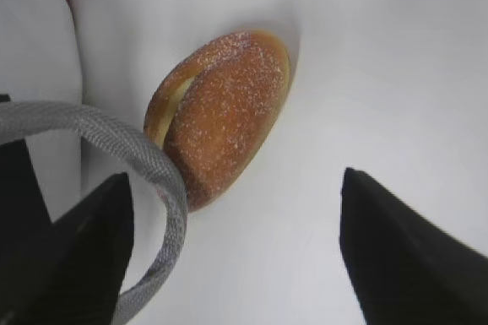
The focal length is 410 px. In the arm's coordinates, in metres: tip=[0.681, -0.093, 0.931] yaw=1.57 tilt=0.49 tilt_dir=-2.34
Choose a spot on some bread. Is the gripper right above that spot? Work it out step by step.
Bread: pixel (225, 113)
Spot straight below the gripper: (313, 133)
Gap right in the picture ≈ -0.035 m
Gap up in the picture ≈ 0.017 m
Picture right, in the arm's axes = (cos(yaw), sin(yaw)) = (cos(1.57), sin(1.57)) = (0.001, 1.000)
Picture up, in the arm's axes = (-sin(yaw), cos(yaw)) = (-1.000, 0.001)
Move = gap right × picture right + gap up × picture up = -0.035 × (0.001, 1.000) + 0.017 × (-1.000, 0.001) = (-0.017, -0.035) m
Goal = tip + move = (0.681, -0.093) + (-0.017, -0.035) = (0.664, -0.128) m
Distance to move = √((-0.017)² + (-0.035)²) = 0.039 m
Lined up (within 0.02 m)? 0.039 ≥ 0.02, so no
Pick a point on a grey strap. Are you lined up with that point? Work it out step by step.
Grey strap: pixel (128, 146)
Spot straight below the gripper: (313, 133)
Gap right in the picture ≈ -0.066 m
Gap up in the picture ≈ 0.005 m, after correcting for the viewing angle (in raw pixels, the point is below the landing spot)
Picture right, in the arm's axes = (cos(yaw), sin(yaw)) = (cos(1.57), sin(1.57)) = (0.001, 1.000)
Picture up, in the arm's axes = (-sin(yaw), cos(yaw)) = (-1.000, 0.001)
Move = gap right × picture right + gap up × picture up = -0.066 × (0.001, 1.000) + 0.005 × (-1.000, 0.001) = (-0.005, -0.066) m
Goal = tip + move = (0.681, -0.093) + (-0.005, -0.066) = (0.676, -0.159) m
Distance to move = √((-0.005)² + (-0.066)²) = 0.066 m
Lined up (within 0.02 m)? 0.066 ≥ 0.02, so no
